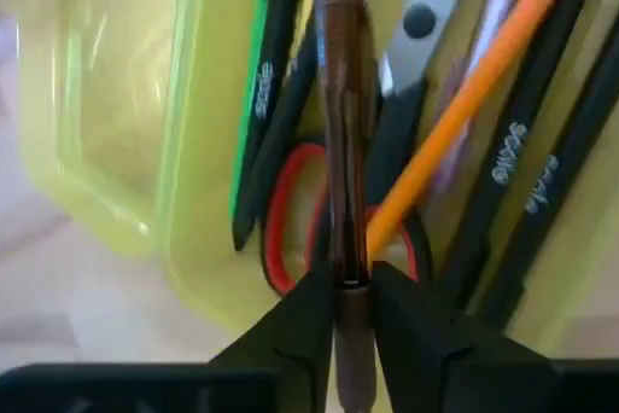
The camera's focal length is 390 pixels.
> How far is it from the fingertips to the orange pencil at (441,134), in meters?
0.051 m.
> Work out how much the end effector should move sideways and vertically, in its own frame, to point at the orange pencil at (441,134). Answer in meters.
0.025 m right, then 0.038 m up.
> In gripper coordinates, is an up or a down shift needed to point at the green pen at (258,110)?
Up.
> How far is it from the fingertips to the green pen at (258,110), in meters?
0.079 m.
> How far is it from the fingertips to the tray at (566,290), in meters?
0.076 m.
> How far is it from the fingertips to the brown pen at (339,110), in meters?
0.048 m.
